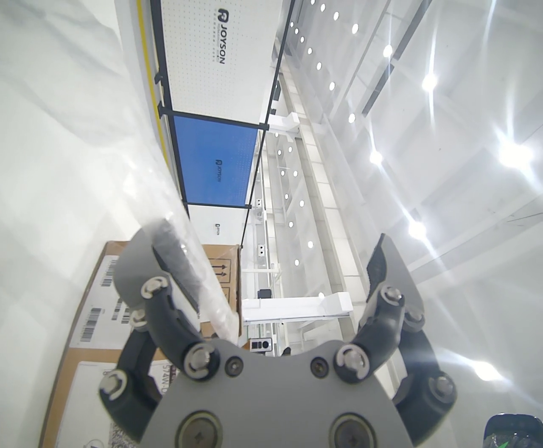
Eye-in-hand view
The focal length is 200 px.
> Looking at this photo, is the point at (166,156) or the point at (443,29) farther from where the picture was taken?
the point at (443,29)
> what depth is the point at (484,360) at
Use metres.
approx. 3.10 m
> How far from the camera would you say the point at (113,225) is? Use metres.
approx. 0.25 m
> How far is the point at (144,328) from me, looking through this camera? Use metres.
approx. 0.08 m
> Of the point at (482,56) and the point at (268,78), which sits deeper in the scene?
the point at (482,56)
